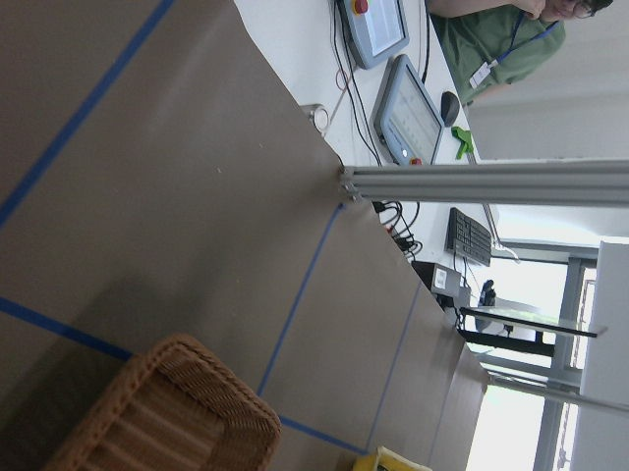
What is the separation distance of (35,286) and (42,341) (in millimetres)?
49

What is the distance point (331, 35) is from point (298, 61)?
117mm

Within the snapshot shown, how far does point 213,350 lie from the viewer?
0.558 m

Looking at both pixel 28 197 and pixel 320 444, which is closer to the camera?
pixel 28 197

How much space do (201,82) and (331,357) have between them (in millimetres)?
486

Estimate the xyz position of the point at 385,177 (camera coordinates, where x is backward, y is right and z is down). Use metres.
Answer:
(-0.698, 0.109, -0.093)

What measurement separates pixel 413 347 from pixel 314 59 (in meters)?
0.660

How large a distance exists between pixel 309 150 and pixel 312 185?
5.3cm

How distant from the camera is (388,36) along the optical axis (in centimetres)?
98.1

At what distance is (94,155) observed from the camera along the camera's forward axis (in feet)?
1.383

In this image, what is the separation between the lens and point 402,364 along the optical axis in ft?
3.323

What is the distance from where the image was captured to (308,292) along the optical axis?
27.76 inches

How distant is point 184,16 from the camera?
0.486 metres

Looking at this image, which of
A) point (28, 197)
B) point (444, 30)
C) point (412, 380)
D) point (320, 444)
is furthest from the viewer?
point (444, 30)

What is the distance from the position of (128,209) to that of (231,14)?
266 mm

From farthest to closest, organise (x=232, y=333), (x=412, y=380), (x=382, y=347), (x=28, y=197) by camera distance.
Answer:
(x=412, y=380) > (x=382, y=347) > (x=232, y=333) > (x=28, y=197)

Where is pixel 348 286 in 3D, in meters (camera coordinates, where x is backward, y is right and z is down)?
(-0.800, 0.059, 0.085)

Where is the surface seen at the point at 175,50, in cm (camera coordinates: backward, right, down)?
(-48.1, -14.7, -19.8)

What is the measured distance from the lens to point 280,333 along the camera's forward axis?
65.8 centimetres

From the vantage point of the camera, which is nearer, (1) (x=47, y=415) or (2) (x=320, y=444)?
(1) (x=47, y=415)

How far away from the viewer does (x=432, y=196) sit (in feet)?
2.203

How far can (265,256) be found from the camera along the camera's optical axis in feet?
2.033

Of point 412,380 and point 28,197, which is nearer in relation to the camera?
point 28,197
